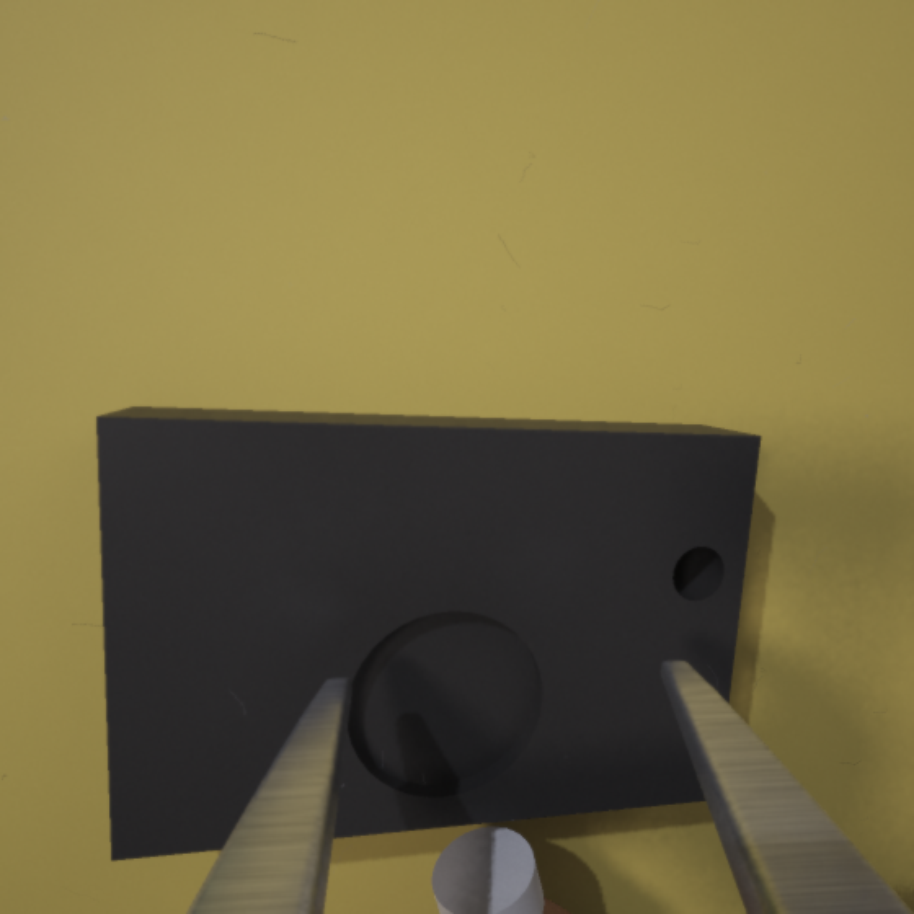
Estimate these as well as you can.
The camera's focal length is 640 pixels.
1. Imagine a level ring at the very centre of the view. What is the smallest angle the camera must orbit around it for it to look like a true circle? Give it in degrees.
15
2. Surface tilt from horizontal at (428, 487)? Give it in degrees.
0
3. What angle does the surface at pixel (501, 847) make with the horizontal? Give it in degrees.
90
